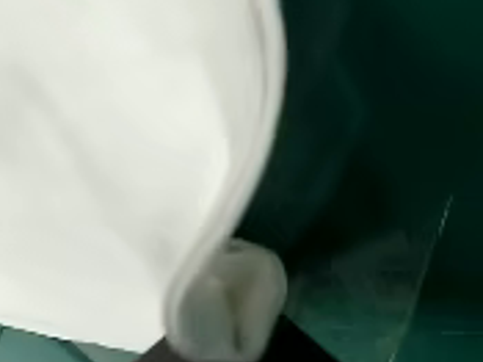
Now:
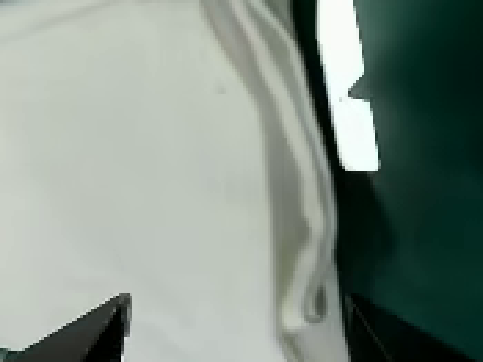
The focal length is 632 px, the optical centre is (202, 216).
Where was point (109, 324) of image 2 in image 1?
on the gripper
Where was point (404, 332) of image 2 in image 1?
on the gripper
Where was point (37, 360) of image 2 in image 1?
on the gripper
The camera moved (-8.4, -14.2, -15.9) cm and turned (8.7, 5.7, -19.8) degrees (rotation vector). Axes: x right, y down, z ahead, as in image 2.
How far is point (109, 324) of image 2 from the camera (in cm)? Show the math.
Same point in image 1: it moves with the camera, so can't triangulate
Depth by eye ≈ 14.6 cm
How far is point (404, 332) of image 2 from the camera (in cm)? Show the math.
Same point in image 1: it moves with the camera, so can't triangulate
Depth by eye ≈ 13.6 cm
